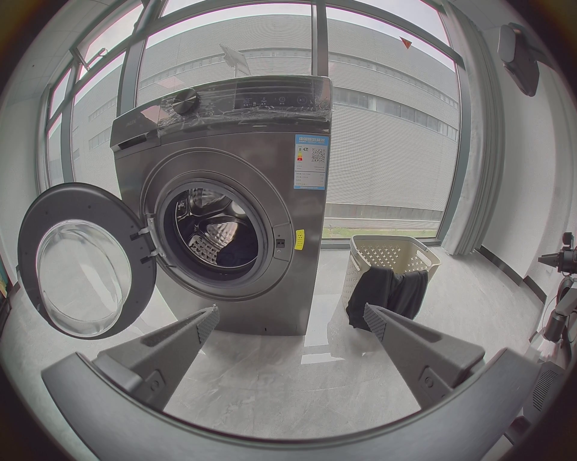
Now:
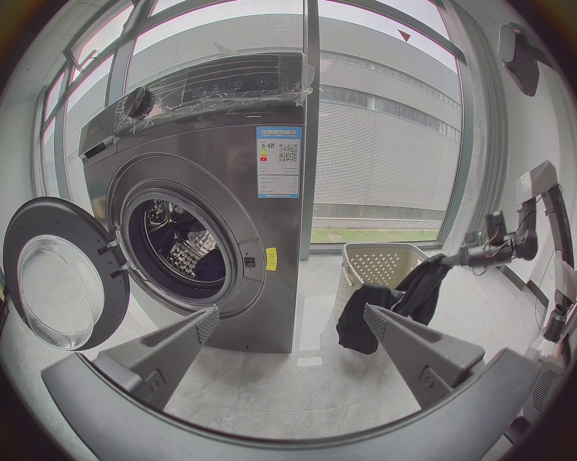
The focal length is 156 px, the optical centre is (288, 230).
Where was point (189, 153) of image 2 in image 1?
[237, 150]
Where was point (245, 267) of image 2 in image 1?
[275, 247]
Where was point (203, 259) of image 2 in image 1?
[223, 249]
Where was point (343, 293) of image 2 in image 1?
[351, 279]
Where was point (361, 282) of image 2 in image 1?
[369, 265]
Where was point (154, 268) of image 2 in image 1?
[182, 255]
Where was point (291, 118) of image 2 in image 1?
[320, 129]
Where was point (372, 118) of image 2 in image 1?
[374, 119]
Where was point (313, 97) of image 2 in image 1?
hidden
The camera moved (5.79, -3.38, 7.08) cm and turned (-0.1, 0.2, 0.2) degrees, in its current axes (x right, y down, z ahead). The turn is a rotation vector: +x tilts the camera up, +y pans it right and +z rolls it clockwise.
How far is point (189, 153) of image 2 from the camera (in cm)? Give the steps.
Same point in image 1: (237, 150)
Lens distortion: too large to triangulate
Depth ≈ 21.2 cm
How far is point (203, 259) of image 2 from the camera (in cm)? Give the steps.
Same point in image 1: (223, 249)
Lens distortion: too large to triangulate
Depth ≈ 50.0 cm
